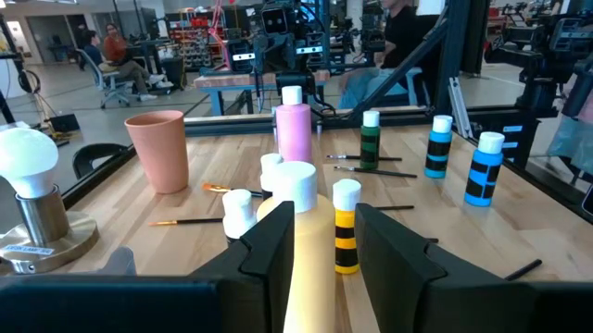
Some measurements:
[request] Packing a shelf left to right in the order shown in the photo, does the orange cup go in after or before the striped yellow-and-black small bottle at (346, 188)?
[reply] Before
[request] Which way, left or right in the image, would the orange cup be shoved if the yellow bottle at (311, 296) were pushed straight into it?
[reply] Left
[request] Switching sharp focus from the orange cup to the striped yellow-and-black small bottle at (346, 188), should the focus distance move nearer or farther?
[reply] Nearer
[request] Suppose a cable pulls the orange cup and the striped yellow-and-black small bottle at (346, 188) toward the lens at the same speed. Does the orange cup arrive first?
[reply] No
